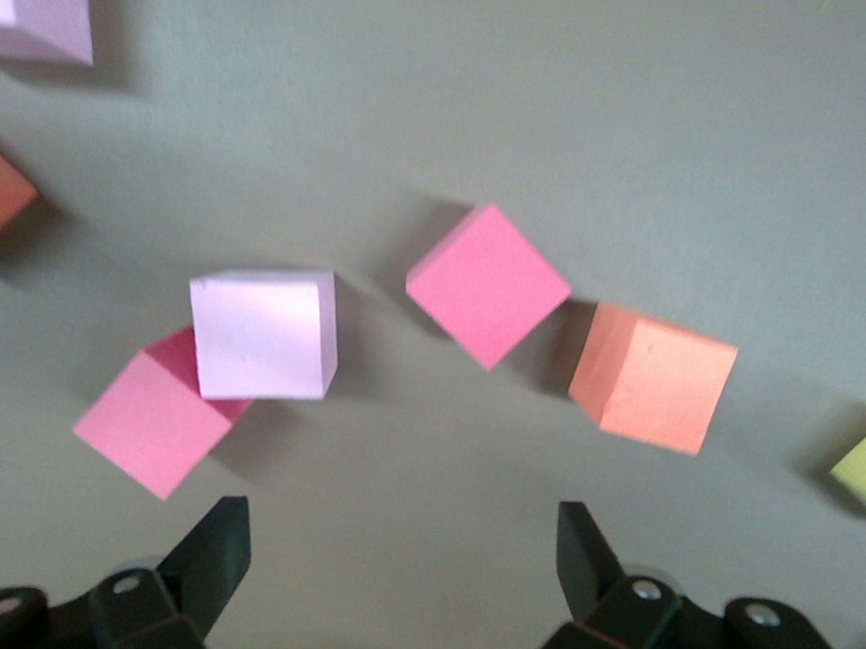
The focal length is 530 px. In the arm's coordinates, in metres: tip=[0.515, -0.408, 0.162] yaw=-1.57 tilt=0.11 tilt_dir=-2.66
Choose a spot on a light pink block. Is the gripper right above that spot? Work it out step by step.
Light pink block: at (264, 335)
Spot straight below the gripper: (407, 380)
Offset right in the picture: about -0.070 m
Offset up in the picture: about 0.042 m
Picture right, in the arm's axes = (cos(yaw), sin(yaw)) = (cos(-1.57), sin(-1.57)) = (0.001, -1.000)
Picture up, in the arm's axes = (-sin(yaw), cos(yaw)) = (1.000, 0.001)
Move = offset right * picture right + offset up * picture up = -0.070 * (0.001, -1.000) + 0.042 * (1.000, 0.001) = (0.042, 0.070) m
New position = tip + move = (0.515, -0.408) + (0.042, 0.070) = (0.557, -0.338) m
Distance to move = sqrt(0.042^2 + 0.070^2) = 0.082 m
Lined up (within 0.02 m)? 0.082 >= 0.02, so no
